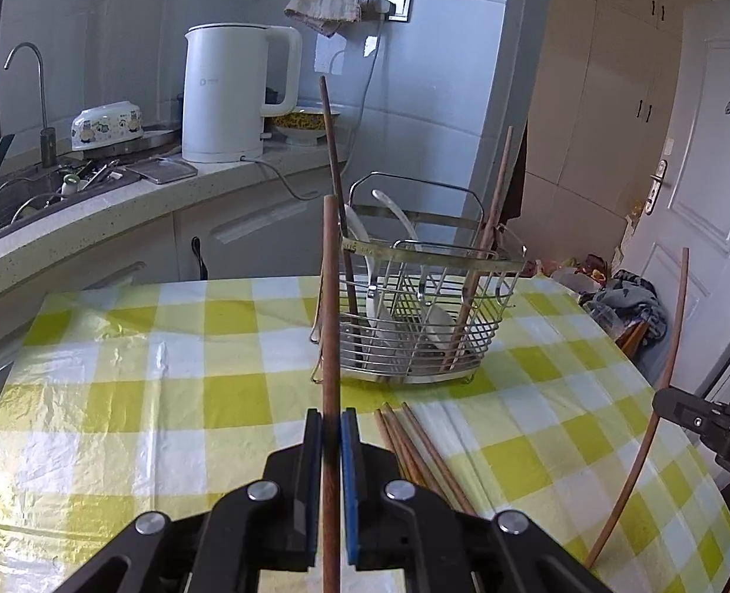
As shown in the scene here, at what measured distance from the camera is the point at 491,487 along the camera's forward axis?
25.8cm

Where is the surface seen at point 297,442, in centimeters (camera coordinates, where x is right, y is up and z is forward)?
(-5.2, -11.4, 26.6)

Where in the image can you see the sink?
(9,197)

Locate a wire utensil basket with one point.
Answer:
(474, 332)

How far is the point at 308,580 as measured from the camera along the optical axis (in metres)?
0.18

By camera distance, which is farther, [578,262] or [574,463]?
[578,262]

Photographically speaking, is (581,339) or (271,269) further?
(271,269)

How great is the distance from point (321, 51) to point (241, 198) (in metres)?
0.44

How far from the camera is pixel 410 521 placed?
0.223ft

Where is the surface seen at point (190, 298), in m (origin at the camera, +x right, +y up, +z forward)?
(-0.200, 0.001, 0.386)

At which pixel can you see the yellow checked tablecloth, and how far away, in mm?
(127,386), 268 mm

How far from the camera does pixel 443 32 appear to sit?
58.8cm

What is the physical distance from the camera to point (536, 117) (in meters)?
1.98

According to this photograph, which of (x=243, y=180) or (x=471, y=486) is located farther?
(x=243, y=180)

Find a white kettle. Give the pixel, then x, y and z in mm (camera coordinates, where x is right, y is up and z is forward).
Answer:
(232, 98), at (-206, 331, 505)

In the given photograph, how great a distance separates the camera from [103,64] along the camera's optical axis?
0.55 m

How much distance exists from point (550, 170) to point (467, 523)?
2.53m

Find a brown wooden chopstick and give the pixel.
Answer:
(329,297)

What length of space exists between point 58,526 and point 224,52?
636 mm

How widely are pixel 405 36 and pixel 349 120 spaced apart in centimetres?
24.5

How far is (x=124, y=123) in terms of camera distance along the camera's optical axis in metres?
0.50

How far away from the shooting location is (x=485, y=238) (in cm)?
32.0
